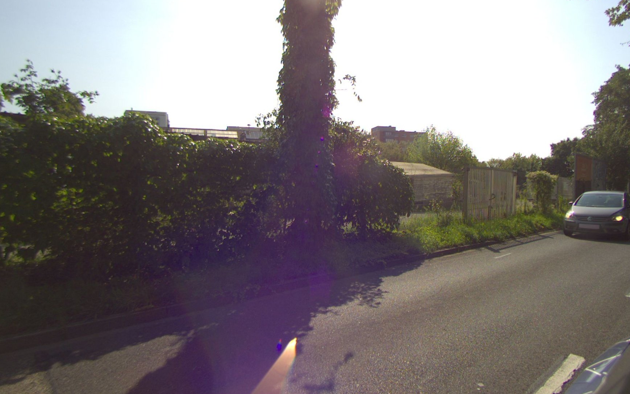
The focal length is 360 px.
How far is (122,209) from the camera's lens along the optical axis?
5.05 meters

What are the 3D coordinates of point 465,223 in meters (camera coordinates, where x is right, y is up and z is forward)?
(4.93, -0.82, 11.87)

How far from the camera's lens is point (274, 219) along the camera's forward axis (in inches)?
273

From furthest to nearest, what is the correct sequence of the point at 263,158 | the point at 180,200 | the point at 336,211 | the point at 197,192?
the point at 336,211, the point at 263,158, the point at 197,192, the point at 180,200

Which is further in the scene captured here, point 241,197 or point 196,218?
point 241,197

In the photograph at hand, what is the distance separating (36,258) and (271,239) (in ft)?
11.9

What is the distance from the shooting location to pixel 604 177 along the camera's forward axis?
24.8 m

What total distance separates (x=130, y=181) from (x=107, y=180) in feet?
0.90

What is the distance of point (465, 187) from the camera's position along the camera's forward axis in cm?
1205

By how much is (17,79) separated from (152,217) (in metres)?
2.27

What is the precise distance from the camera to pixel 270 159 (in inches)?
265

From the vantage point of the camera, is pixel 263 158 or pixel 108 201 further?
pixel 263 158

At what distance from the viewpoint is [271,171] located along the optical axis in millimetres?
6578

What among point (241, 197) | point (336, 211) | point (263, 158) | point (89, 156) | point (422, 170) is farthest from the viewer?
point (422, 170)

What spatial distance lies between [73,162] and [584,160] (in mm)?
25679

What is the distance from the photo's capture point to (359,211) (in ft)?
27.4

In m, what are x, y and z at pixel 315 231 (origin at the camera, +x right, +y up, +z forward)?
(0.00, -0.62, 6.67)

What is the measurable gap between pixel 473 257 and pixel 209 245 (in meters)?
6.02

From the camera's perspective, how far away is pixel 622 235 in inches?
498

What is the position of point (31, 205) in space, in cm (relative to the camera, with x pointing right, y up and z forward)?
(-335, -9, 419)

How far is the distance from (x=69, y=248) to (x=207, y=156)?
227 centimetres

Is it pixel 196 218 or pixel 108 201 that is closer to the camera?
pixel 108 201

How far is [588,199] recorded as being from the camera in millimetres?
13935
